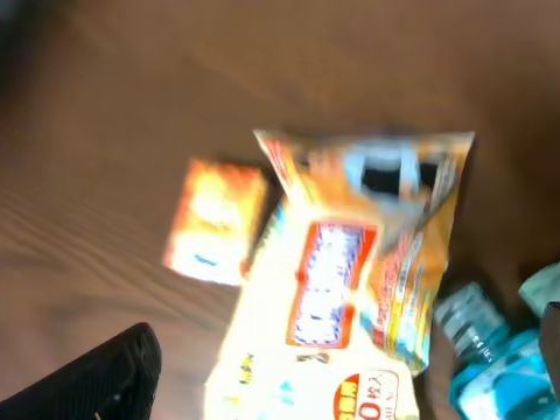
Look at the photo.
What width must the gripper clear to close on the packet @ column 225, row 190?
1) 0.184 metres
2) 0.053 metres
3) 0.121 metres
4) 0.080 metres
2
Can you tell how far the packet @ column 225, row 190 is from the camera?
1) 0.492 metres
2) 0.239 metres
2
